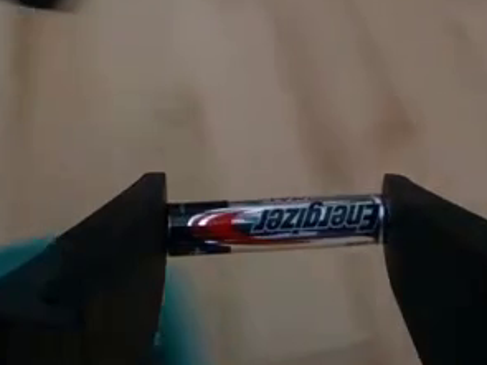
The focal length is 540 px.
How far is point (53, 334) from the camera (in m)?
0.051
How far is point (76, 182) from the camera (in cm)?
22.8
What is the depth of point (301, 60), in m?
0.255
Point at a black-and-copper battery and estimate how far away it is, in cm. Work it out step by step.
Position in the image: (281, 223)
Opposite edges: (169, 230), (385, 218)
Size in the image = √((385 − 169)² + (230 − 218)²) = 216 px
Actual size ≈ 3.6 cm
Distance from the camera = focal length × actual size / size in the image = 540 × 3.6 / 216 = 9.0 cm
